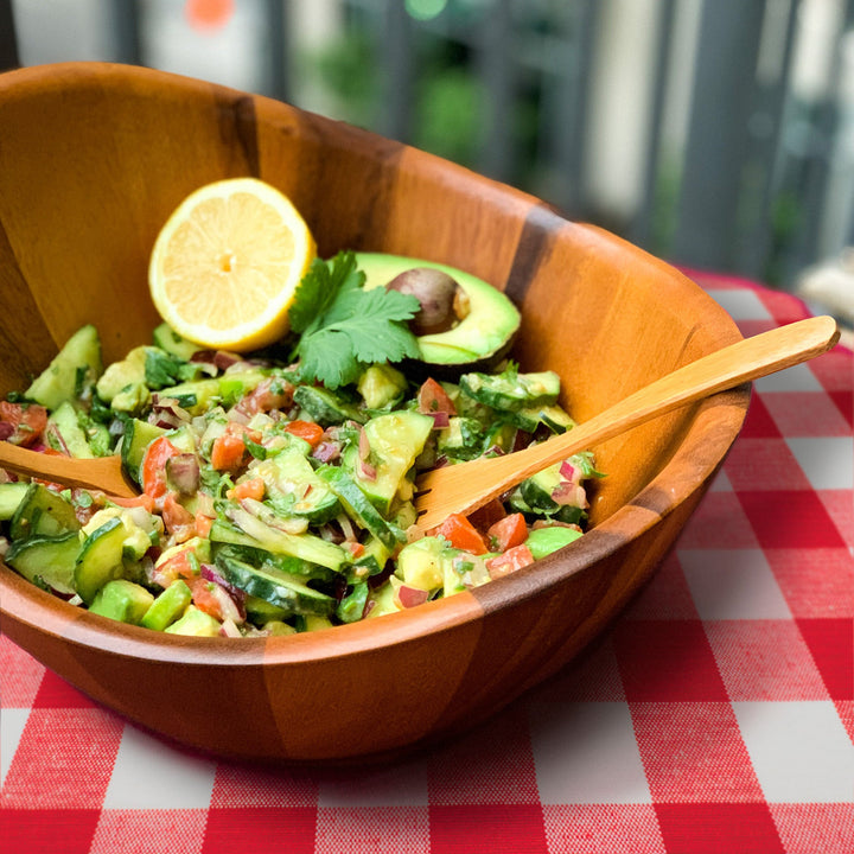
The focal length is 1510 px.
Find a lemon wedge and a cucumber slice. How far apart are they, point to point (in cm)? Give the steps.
Lemon wedge: at (230, 265), depth ≈ 62.3 cm
Cucumber slice: at (275, 587), depth ≈ 48.7 cm
Offset across the image ≈ 12.3 cm
Depth offset = 62.3 − 48.7 = 13.6 cm
Total distance = √(offset across the image² + depth offset²) = √(12.3² + 13.6²) = 18.3 cm
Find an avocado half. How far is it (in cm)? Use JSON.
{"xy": [469, 331], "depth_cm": 59.1}
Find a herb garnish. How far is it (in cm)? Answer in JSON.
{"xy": [348, 323], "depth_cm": 58.7}
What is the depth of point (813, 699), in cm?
51.9
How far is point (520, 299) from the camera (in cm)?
61.4
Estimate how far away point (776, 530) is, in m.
0.59
